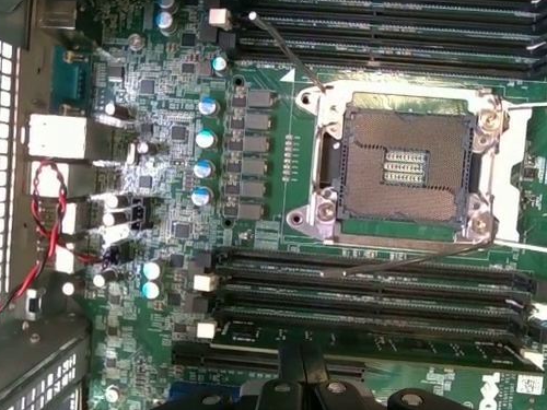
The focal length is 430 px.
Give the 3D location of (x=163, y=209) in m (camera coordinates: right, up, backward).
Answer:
(-0.053, -0.002, -0.206)

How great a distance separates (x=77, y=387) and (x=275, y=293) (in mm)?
104

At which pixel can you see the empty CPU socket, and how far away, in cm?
[399,168], 19.9 cm

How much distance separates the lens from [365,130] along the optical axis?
19.8cm

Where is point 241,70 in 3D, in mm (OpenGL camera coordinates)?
(-15, 63, -200)

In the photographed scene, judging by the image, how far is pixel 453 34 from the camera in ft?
0.636

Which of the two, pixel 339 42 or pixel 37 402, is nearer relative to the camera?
pixel 37 402

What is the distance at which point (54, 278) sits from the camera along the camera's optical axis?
200mm

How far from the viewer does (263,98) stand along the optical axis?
19.6 cm

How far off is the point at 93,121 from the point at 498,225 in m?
0.183

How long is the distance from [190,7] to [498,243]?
0.176m

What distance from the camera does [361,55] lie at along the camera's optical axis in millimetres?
196

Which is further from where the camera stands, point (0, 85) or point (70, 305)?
point (70, 305)

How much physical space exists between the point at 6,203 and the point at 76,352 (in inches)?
2.99

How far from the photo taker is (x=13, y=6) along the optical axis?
6.06 inches

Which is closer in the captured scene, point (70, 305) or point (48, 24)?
point (48, 24)

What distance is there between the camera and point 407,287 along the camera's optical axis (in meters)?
0.203

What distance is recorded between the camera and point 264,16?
196mm
